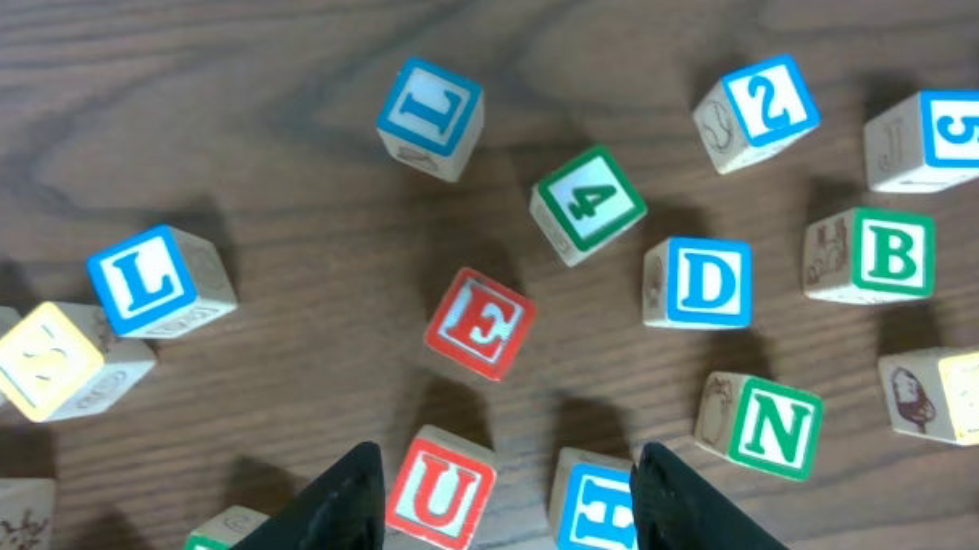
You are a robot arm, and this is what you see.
Operator: Sweeping sideways from the photo's centre, which direction gets you to the yellow block at (x=42, y=360) before you hit the edge, left or right?
Robot: left
Operator: Which side of the blue block at (x=710, y=262) is the yellow block at (x=42, y=360) not on, right or left?
Robot: right
Operator: If paint floods the photo upward from the bottom, does the blue block at (x=710, y=262) stay clear of it longer than the yellow block at (x=42, y=360)?
Robot: yes
